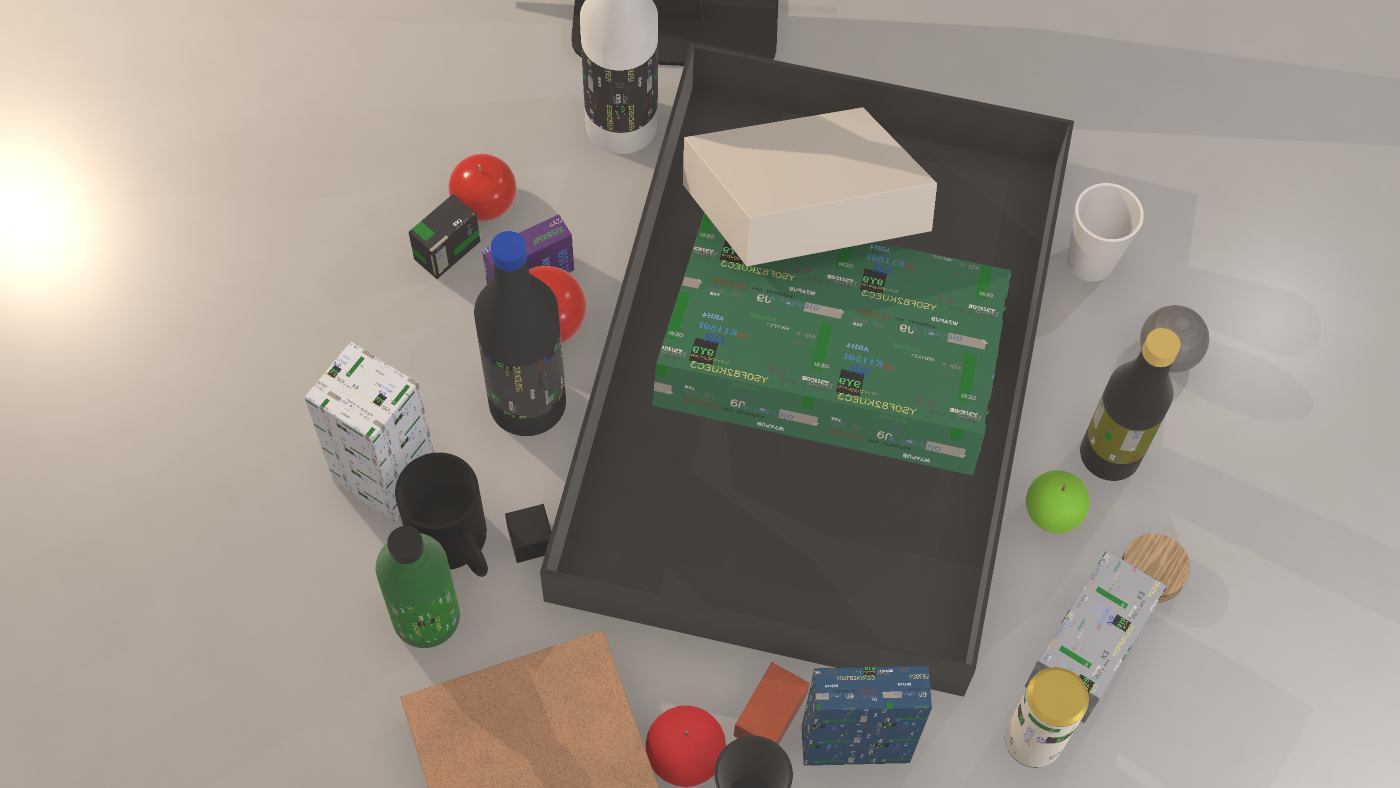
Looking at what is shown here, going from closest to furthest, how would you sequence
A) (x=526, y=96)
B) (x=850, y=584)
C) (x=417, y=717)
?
(x=417, y=717) → (x=850, y=584) → (x=526, y=96)

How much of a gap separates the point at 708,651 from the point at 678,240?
0.440 meters

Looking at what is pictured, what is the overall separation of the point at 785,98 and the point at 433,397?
49.3 cm

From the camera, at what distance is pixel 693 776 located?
5.941 feet

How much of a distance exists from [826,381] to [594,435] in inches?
9.61

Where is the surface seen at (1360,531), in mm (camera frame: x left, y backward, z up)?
(-635, -1979, -132)

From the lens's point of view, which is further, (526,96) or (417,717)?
(526,96)

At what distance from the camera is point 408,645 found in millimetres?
1909

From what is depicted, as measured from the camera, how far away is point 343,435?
183.4 centimetres

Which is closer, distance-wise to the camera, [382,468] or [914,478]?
[382,468]

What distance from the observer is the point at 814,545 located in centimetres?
195.8

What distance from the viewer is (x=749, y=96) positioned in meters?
2.177

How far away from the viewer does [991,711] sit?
6.209 ft

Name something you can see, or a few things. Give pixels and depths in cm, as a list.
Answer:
- bottle (417, 588): 178.8 cm

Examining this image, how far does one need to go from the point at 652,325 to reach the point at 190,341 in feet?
1.504

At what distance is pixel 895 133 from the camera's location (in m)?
2.166

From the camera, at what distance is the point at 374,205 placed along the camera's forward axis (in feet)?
6.947

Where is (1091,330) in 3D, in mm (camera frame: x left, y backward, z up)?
(-393, -2070, 64)
